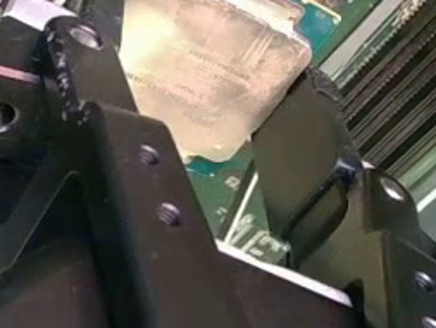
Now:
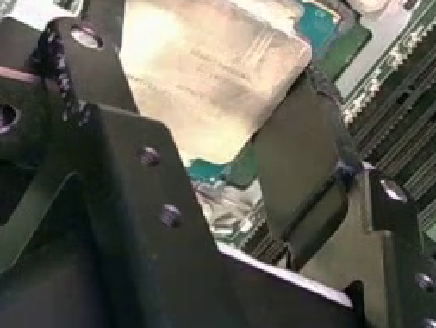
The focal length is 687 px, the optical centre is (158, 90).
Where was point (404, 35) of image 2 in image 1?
out of view
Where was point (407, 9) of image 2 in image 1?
out of view
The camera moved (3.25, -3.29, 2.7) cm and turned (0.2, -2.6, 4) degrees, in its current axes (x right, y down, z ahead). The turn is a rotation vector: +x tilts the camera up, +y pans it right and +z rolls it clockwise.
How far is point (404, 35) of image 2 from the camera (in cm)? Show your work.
In image 1: out of view, so can't triangulate
Depth ~ 15.4 cm
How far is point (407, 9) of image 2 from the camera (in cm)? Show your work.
In image 1: out of view, so can't triangulate
Depth ~ 14.6 cm
